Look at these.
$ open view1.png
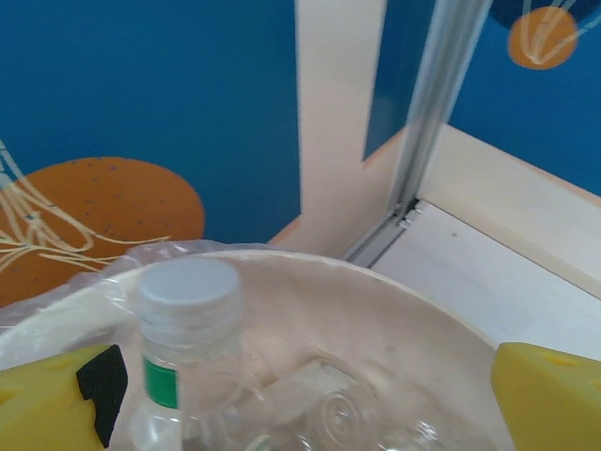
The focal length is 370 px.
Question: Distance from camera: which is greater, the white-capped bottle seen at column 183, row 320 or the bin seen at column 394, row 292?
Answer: For the white-capped bottle seen at column 183, row 320 versus the bin seen at column 394, row 292, the deeper object is the bin.

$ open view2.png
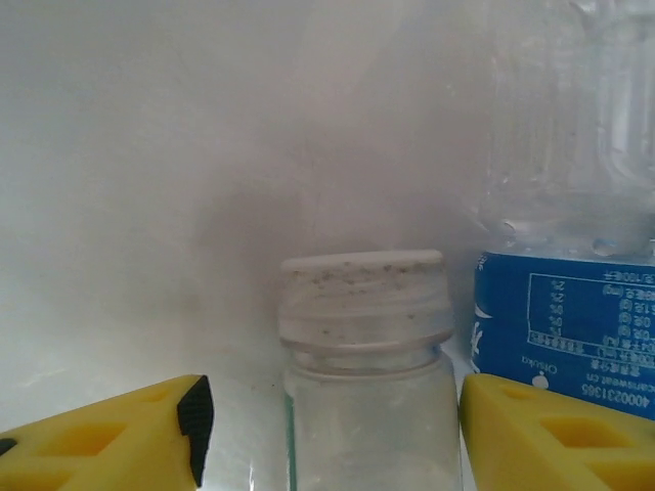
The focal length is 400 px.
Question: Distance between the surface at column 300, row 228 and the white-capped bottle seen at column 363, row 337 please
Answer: The estimated distance from the white-capped bottle seen at column 363, row 337 to the surface at column 300, row 228 is 4.5 cm.

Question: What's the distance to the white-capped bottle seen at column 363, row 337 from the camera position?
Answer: The z-distance from the camera to the white-capped bottle seen at column 363, row 337 is 8.1 cm.

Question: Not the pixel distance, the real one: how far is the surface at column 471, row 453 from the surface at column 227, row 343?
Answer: The Euclidean distance from the surface at column 471, row 453 to the surface at column 227, row 343 measures 6.8 cm.

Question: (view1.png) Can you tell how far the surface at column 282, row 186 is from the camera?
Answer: The surface at column 282, row 186 has a depth from the camera of 33.9 cm.

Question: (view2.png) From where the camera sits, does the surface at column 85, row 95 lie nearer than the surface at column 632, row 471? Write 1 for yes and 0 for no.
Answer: 0

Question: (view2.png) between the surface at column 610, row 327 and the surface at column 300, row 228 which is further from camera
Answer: Between the surface at column 610, row 327 and the surface at column 300, row 228, the object deeper in the scene is the surface at column 300, row 228.

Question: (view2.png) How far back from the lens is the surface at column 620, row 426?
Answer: Looking through the camera, the surface at column 620, row 426 is about 6.5 cm away.

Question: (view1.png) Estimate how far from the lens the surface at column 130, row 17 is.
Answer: Relative to the camera, the surface at column 130, row 17 sits at a depth of 16.6 cm.

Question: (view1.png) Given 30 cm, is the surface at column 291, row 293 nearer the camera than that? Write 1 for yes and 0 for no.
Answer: 1

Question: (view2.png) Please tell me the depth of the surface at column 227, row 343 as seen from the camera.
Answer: The surface at column 227, row 343 lies at roughly 11.5 cm from the camera.

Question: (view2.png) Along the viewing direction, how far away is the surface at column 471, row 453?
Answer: Measured from the camera, the surface at column 471, row 453 is 8.6 cm away.

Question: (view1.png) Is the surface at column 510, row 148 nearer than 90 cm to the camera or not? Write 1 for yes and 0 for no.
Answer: 1

